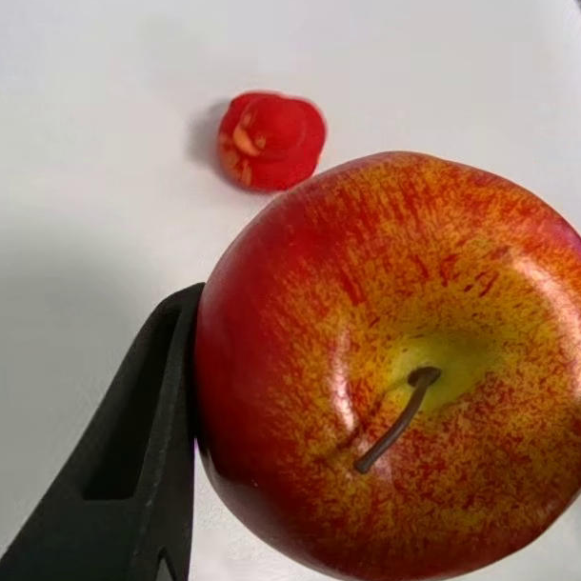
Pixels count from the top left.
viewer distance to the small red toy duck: 24.7 cm
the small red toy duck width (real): 4.4 cm
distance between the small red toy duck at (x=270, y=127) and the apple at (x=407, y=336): 18.3 cm
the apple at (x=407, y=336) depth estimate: 9.0 cm
